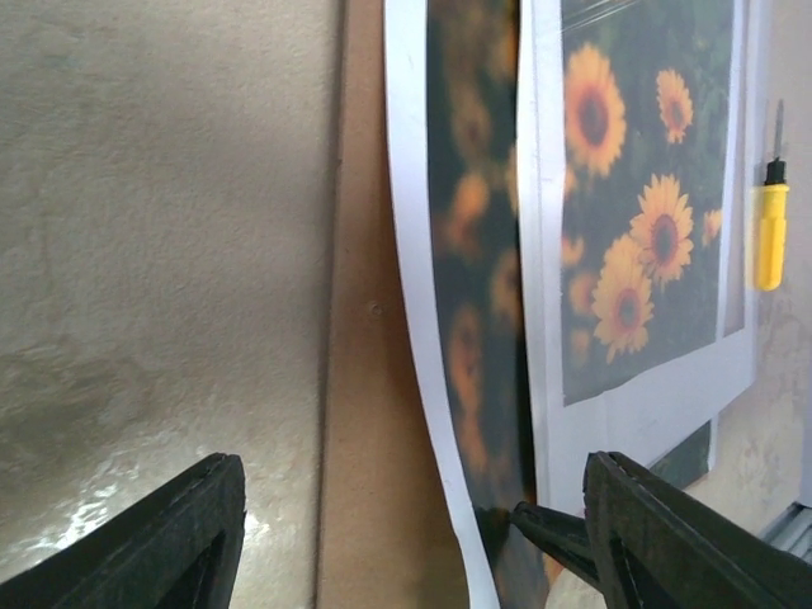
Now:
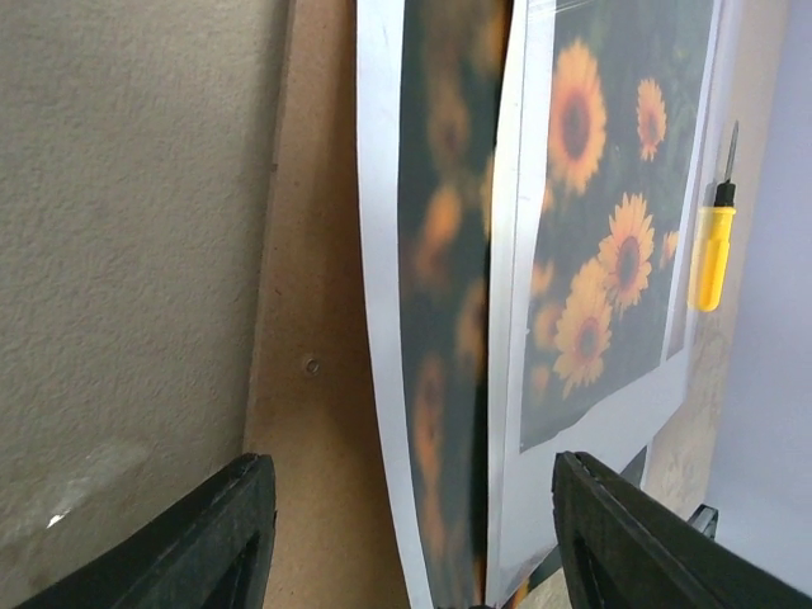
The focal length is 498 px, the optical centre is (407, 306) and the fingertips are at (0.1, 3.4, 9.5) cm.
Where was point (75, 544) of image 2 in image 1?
[220, 427]
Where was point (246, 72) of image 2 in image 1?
[316, 98]
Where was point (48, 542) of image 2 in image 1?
[204, 423]
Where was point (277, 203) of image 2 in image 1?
[343, 188]
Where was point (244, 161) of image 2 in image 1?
[318, 159]
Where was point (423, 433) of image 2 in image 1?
[460, 368]
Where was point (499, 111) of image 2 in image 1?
[516, 109]
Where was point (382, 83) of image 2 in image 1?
[410, 96]
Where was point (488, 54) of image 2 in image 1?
[502, 64]
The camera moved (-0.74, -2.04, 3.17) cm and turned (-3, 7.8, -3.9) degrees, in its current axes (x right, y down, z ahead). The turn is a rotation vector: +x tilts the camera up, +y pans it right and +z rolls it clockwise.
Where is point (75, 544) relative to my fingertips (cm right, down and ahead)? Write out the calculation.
Match in image 1: (220, 427)
Lens distortion: small
Without the rotation = (220, 427) rotated by (3, -7.8, 3.9) degrees = (133, 391)
Shift in y = 391 - 544 = -153 px
Pixels from centre = 391 - 306 = 85 px
Depth = (focal length * move down - pixels from centre * move ahead) / shift = (498 * (-2.04) - 85 * 3.17) / (-153) = (-1015.92 - 269.45) / (-153) = -1285.37 / (-153) = 8.4 cm
Right of the camera = (x - centre x) * depth / focal length = (75 - 407) * 8.4 / 498 = -5.6 cm
Down from the camera = (y - centre y) * depth / focal length = (544 - 306) * 8.4 / 498 = 4.0 cm
Offset = (right, down, depth) - fingertips = (-5.6, 4.0, 8.4) - (0.1, 3.4, 9.5) = (-5.7, 0.6, -1.1) cm
Between the fingers? no
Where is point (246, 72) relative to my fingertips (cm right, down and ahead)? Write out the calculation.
Match in image 1: (316, 98)
Lens distortion: small
Without the rotation = (316, 98) rotated by (3, -7.8, 3.9) degrees = (257, 50)
Shift in y = 50 - 72 = -22 px
Pixels from centre = 50 - 306 = -256 px
Depth = (focal length * move down - pixels from centre * move ahead) / shift = (498 * (-2.04) - (-256) * 3.17) / (-22) = (-1015.92 - (-811.52)) / (-22) = -204.4 / (-22) = 9.3 cm
Right of the camera = (x - centre x) * depth / focal length = (246 - 407) * 9.3 / 498 = -3.0 cm
Down from the camera = (y - centre y) * depth / focal length = (72 - 306) * 9.3 / 498 = -4.4 cm
Offset = (right, down, depth) - fingertips = (-3.0, -4.4, 9.3) - (0.1, 3.4, 9.5) = (-3.1, -7.8, -0.2) cm
Between the fingers? no
